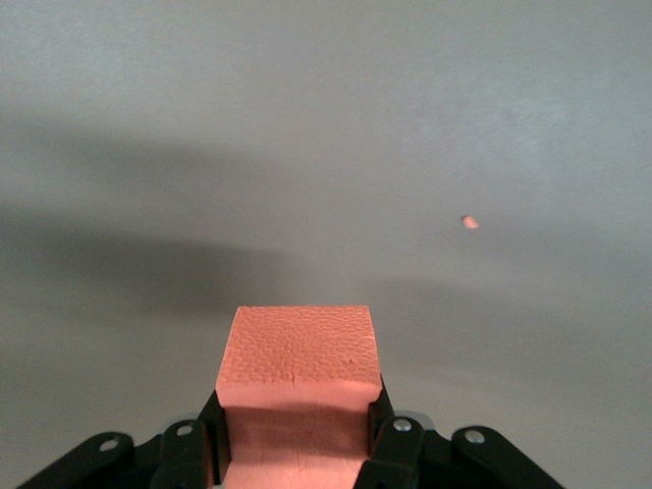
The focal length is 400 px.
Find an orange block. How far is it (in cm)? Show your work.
Pixel: (297, 386)
Edge pixels: (219, 397), (377, 397)
Apparent span = 377 - 219 = 158 px
Actual span ≈ 5.2 cm
Distance from the camera = focal length · actual span / apparent span = 400 · 5.2 / 158 = 13.2 cm
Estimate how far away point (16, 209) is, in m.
0.318
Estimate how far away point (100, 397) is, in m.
0.365
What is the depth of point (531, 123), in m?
0.297
